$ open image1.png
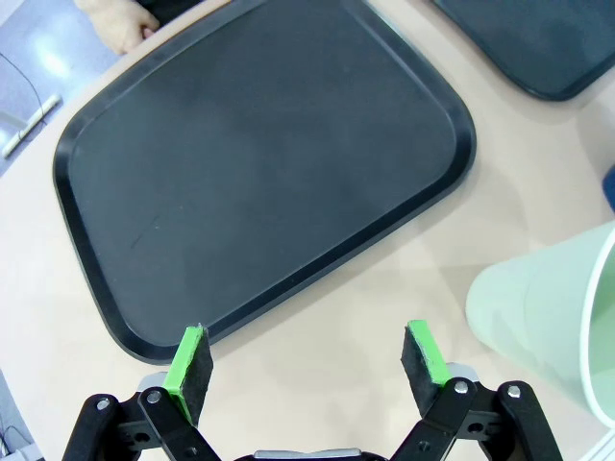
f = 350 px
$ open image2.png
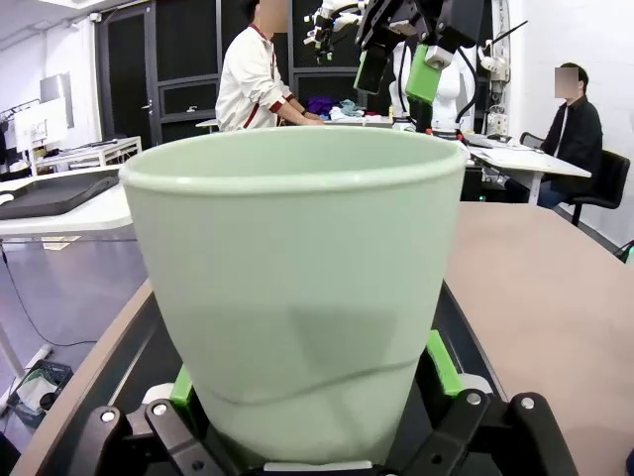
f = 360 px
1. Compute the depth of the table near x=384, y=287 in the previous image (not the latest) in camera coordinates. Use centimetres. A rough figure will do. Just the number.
25
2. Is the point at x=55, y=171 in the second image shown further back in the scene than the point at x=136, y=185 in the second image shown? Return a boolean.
true
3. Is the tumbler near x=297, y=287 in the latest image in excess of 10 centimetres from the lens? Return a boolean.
false
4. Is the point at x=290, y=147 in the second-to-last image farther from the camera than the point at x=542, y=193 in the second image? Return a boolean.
false
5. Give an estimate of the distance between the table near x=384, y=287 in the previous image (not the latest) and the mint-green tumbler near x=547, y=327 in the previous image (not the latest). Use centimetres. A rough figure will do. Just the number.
14
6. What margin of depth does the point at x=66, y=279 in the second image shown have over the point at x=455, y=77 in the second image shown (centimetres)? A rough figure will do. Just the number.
82
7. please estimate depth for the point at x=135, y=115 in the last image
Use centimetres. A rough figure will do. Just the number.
402
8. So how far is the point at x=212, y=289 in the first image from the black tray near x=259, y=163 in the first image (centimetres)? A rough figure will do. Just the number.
11
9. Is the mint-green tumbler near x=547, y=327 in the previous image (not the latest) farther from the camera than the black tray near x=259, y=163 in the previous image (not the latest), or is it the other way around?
black tray
